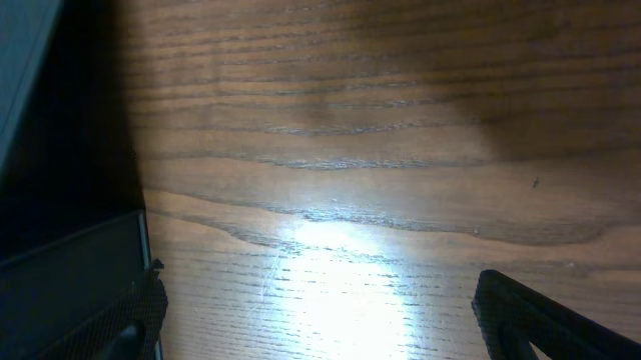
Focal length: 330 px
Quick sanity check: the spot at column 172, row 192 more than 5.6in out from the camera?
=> yes
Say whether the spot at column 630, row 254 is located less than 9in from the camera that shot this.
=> yes
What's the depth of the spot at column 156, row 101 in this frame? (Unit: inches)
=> approx. 6.9in
